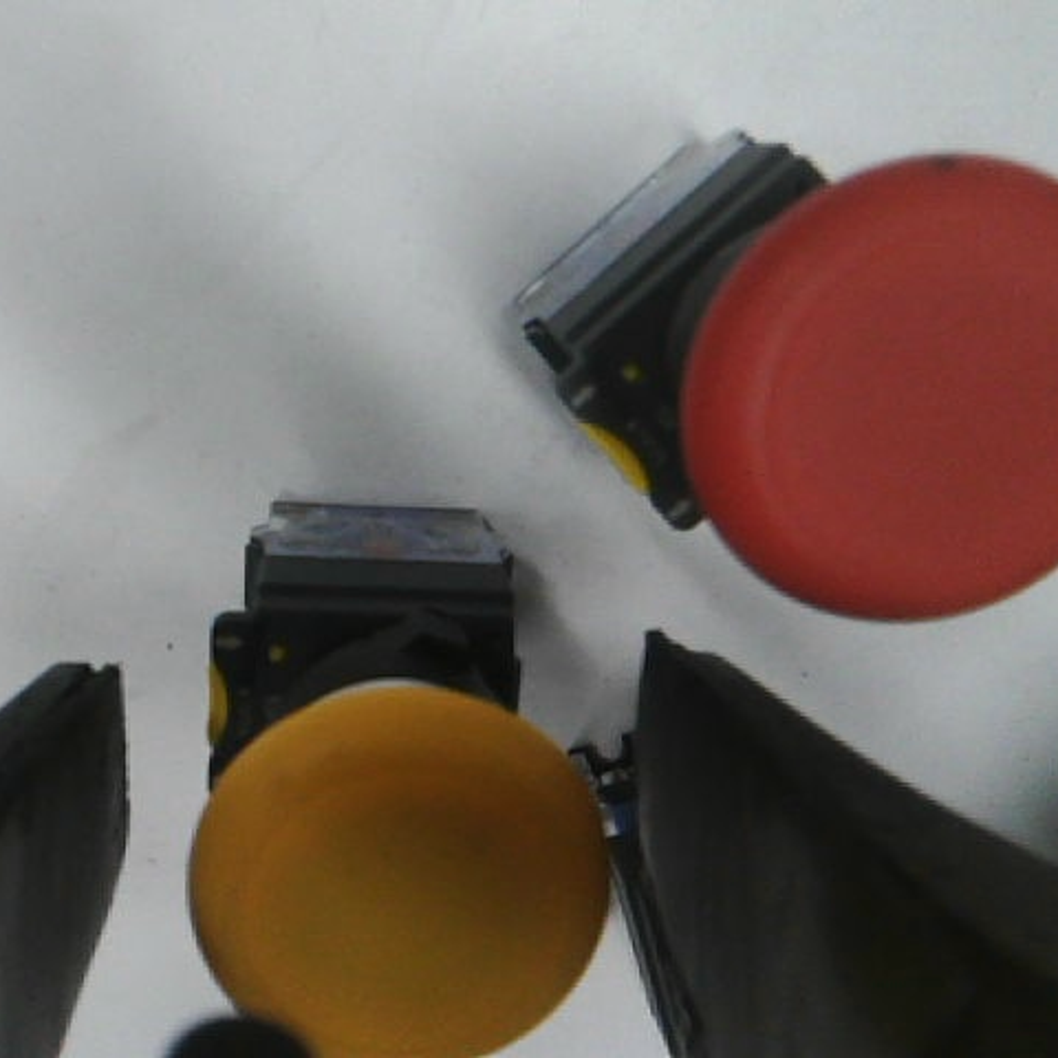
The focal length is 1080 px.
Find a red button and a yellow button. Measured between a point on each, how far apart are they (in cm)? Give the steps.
Red button: pixel (884, 395), depth ≈ 8.5 cm
Yellow button: pixel (400, 854), depth ≈ 9.6 cm
Difference across the image ≈ 5.5 cm
Depth difference = 9.6 - 8.5 = 1.1 cm
Straight-line distance = √(difference across the image² + depth difference²) = √(5.5² + 1.1²) = 5.6 cm
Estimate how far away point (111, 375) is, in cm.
15.9
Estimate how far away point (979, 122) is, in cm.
15.6
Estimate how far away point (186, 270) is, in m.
0.155
